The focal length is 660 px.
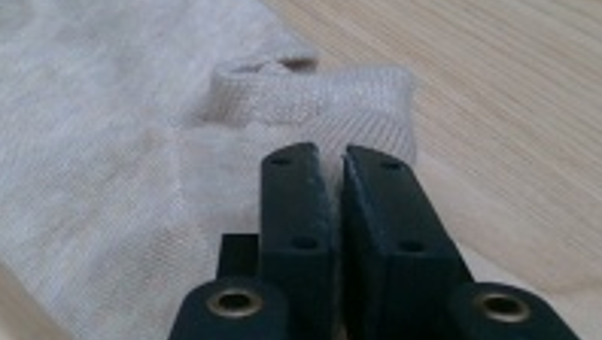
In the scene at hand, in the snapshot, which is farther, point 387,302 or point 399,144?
point 399,144

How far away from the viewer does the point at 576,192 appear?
170mm

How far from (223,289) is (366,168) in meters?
0.034

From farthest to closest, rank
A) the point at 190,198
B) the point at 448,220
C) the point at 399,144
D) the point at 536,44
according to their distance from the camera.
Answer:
1. the point at 536,44
2. the point at 448,220
3. the point at 190,198
4. the point at 399,144

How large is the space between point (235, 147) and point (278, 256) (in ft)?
0.200

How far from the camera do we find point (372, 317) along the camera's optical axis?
80 mm

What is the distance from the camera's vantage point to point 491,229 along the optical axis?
16.2 cm

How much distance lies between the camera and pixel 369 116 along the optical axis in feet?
0.385

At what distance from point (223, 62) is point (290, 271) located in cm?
8.9

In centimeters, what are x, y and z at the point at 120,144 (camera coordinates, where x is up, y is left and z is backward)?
(0.6, 4.2, -15.2)

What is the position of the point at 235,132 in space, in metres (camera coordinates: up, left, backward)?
(0.008, 0.014, -0.139)

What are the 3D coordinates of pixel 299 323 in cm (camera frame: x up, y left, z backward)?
(-1.8, 0.0, -7.9)

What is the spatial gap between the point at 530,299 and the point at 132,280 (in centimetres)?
7.7

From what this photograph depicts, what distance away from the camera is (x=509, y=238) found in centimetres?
16.1

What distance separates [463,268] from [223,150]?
0.069m

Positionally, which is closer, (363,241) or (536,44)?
(363,241)

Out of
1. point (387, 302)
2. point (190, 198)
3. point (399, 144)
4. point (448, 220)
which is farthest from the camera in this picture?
point (448, 220)

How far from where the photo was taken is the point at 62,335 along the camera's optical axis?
0.429ft

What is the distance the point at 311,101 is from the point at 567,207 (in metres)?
0.080

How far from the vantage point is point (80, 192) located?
0.144m

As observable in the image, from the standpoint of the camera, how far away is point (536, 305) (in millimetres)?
74

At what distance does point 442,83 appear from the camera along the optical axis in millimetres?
189
